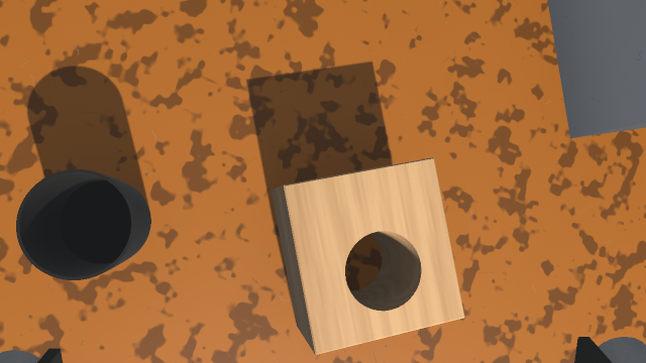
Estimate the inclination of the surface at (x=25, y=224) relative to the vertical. approximately 0°
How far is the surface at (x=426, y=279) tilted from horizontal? approximately 1°
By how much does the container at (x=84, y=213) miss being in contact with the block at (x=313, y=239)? approximately 5 cm
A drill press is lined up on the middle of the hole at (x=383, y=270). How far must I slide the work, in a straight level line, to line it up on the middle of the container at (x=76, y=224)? approximately 11 cm
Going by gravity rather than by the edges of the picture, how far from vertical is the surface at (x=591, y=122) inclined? approximately 0°
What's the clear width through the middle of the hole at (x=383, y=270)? approximately 3 cm
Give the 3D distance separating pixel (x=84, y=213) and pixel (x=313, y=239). approximately 10 cm
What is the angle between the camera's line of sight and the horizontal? approximately 79°
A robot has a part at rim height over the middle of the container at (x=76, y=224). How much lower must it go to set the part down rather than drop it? approximately 4 cm
